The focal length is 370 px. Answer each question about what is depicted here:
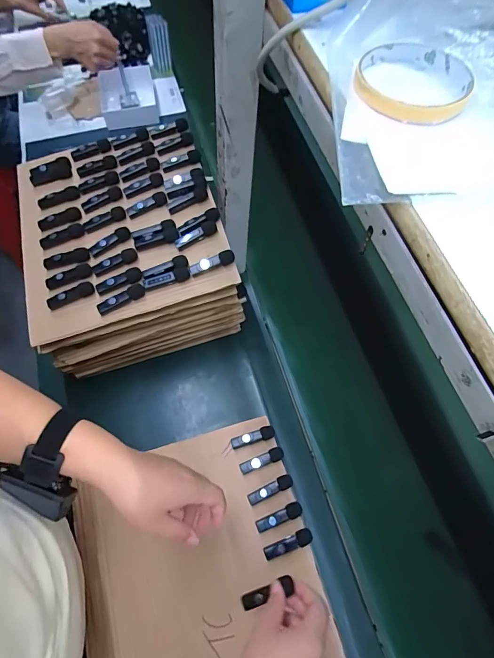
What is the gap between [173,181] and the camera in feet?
1.885

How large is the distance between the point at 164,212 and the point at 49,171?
22.2cm

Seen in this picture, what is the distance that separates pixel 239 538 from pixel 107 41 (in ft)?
3.036

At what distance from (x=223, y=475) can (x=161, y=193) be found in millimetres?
432

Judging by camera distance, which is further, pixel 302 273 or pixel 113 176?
pixel 302 273

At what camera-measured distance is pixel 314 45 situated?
29.5 centimetres

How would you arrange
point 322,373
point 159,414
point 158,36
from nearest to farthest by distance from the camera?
point 159,414
point 322,373
point 158,36

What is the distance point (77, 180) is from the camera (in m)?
0.614

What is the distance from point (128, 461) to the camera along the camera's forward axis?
368 mm

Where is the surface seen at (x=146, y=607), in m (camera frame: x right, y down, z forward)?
(-0.127, 0.351, 0.469)

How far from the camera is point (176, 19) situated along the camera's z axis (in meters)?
1.069

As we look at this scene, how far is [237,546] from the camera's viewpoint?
19.56 inches

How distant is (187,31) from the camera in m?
1.087

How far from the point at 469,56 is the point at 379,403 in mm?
598

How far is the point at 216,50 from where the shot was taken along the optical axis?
36.9 cm

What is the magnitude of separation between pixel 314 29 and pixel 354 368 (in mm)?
588

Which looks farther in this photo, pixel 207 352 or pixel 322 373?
pixel 322 373

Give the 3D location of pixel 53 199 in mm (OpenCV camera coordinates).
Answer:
(-306, -205, 590)

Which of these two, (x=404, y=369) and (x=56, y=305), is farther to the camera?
(x=404, y=369)

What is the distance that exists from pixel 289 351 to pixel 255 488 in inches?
13.02

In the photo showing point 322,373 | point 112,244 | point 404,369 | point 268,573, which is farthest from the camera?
point 322,373

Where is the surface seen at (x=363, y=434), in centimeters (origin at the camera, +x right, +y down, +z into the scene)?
(23.8, 21.6, 76.0)

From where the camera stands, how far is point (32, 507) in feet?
1.194
